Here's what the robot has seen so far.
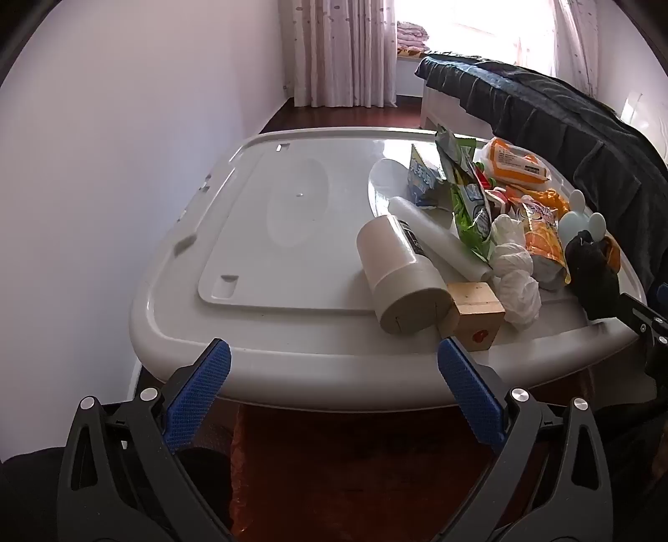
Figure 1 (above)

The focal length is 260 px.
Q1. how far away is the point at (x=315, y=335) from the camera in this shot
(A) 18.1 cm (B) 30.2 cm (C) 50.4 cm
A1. (A)

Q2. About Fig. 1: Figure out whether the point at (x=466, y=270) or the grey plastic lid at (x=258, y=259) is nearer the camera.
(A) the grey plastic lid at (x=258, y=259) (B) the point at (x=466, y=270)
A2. (B)

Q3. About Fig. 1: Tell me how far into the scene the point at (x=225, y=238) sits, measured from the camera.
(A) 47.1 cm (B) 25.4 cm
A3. (B)

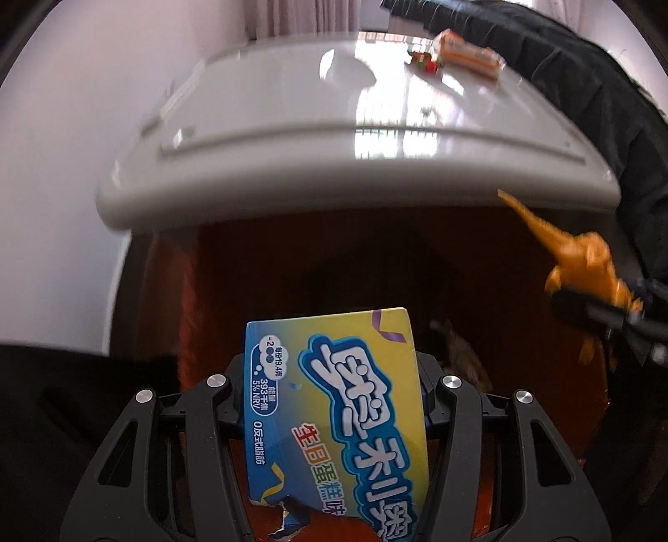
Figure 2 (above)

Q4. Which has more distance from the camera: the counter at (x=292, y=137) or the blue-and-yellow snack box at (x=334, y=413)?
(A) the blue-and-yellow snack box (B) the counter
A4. (B)

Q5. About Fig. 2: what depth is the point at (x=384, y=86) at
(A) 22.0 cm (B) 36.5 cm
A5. (A)

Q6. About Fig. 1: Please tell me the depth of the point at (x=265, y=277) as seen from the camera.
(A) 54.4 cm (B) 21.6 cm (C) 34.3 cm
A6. (B)

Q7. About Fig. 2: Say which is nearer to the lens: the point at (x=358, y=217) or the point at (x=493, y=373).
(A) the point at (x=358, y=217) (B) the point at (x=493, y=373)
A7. (A)

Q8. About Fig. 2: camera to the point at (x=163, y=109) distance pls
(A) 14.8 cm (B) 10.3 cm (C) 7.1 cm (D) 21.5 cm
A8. (D)

